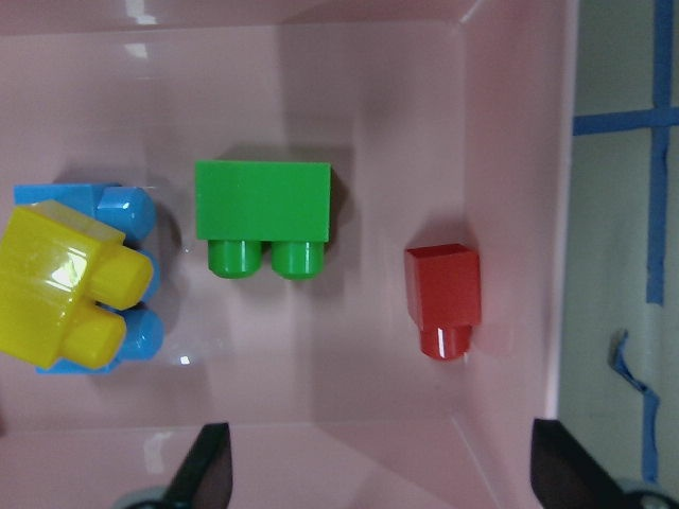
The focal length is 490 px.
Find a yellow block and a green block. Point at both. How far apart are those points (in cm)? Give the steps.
Yellow block: at (67, 262), depth ≈ 21.7 cm
Green block: at (250, 204), depth ≈ 23.8 cm
Offset in the image plane ≈ 8.2 cm
Depth offset = 23.8 − 21.7 = 2.1 cm
Straight-line distance = √(offset in the image plane² + depth offset²) = √(8.2² + 2.1²) = 8.5 cm
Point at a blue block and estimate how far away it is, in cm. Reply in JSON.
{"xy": [125, 209], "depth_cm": 24.3}
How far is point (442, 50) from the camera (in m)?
0.269
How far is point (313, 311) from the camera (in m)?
0.293
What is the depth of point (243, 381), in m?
0.296
